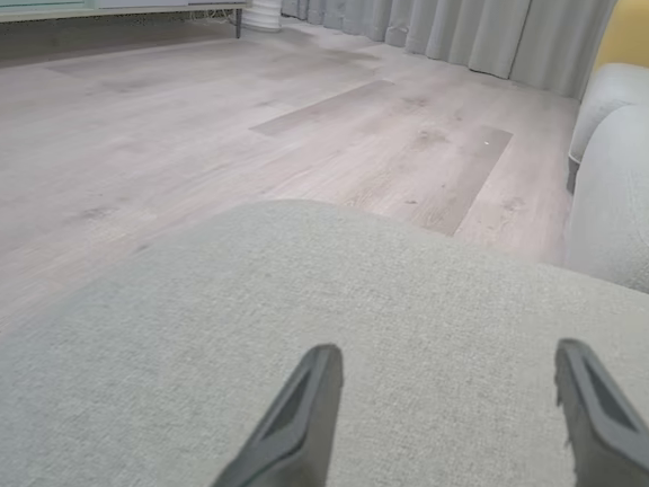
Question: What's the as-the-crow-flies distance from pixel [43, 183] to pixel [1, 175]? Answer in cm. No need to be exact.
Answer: I get 9 centimetres.

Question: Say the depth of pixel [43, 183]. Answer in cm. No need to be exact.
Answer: It's 132 centimetres away.

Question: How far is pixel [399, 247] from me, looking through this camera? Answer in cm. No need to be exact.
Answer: 44 centimetres.

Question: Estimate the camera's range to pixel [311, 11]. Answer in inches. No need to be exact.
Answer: About 159 inches.

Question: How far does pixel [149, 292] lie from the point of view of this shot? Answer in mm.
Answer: About 362 millimetres.

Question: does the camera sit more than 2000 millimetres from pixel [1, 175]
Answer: No.

